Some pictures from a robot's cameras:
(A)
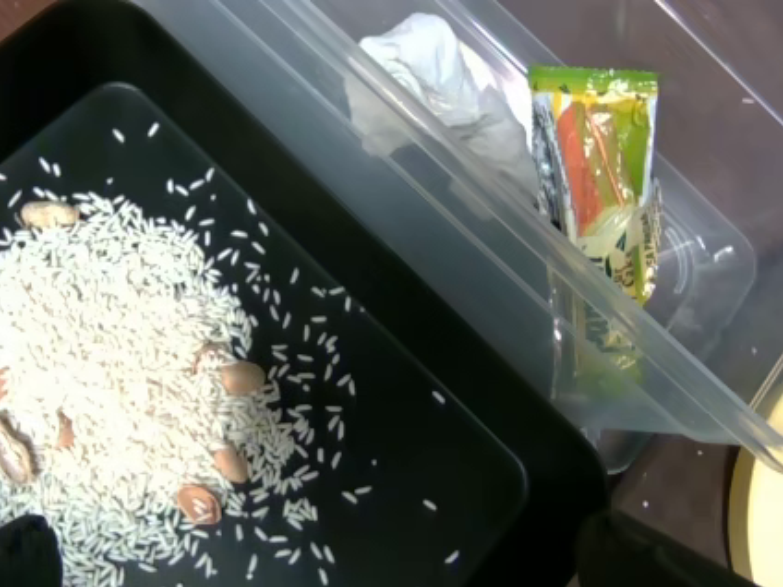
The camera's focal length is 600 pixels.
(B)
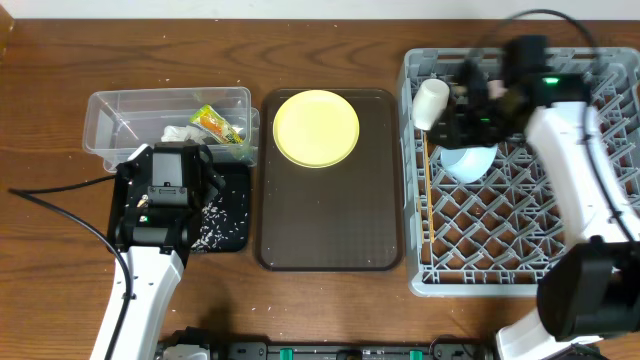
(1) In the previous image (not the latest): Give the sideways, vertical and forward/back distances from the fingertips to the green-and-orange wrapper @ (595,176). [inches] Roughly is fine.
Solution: I can touch the green-and-orange wrapper @ (595,176) with my fingertips by moving 5 in to the right, 1 in up and 7 in forward.
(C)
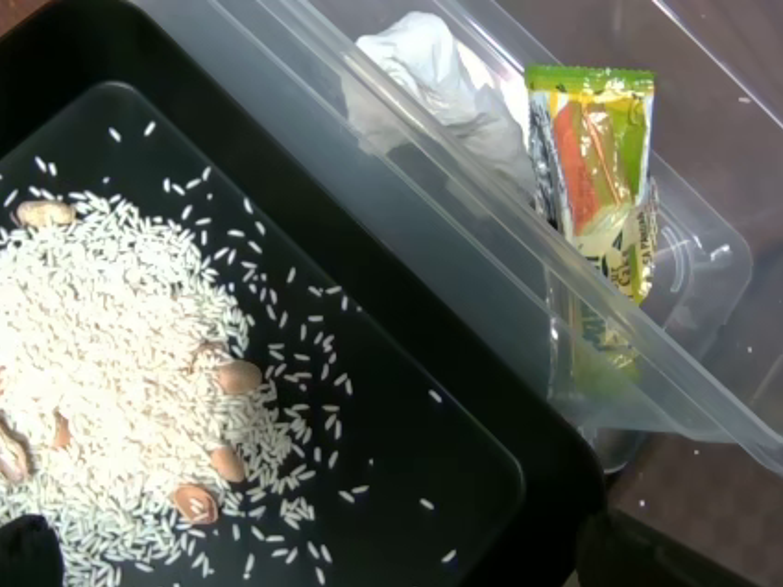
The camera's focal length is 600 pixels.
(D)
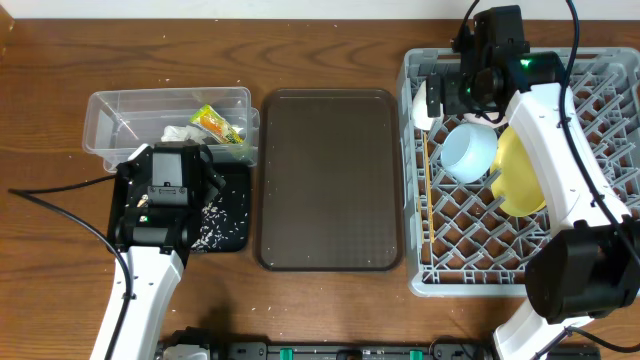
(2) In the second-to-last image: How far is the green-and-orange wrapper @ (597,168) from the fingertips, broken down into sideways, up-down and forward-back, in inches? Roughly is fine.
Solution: Along the gripper's own axes, the green-and-orange wrapper @ (597,168) is offset from the fingertips by 5 in to the right, 1 in up and 7 in forward.
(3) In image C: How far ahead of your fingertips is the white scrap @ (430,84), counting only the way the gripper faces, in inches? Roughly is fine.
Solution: The white scrap @ (430,84) lies ahead of the gripper tips, along the gripper axis, by 7 in.
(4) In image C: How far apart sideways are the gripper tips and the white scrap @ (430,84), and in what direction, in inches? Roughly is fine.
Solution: The TCP must translate sideways to align with the white scrap @ (430,84), by 2 in to the right.
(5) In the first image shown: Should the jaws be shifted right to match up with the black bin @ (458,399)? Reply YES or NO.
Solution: YES
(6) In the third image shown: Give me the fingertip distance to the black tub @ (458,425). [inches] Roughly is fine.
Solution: The straight-line distance between the gripper tips and the black tub @ (458,425) is 7 in.
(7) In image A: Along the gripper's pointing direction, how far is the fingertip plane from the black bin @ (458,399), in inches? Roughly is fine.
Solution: The forward offset of the black bin @ (458,399) from the gripper's fingertips along the approach axis is 6 in.
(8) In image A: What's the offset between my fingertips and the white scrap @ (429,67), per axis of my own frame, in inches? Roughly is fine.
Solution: Along the gripper's own axes, the white scrap @ (429,67) is offset from the fingertips by 2 in to the right, 2 in up and 7 in forward.
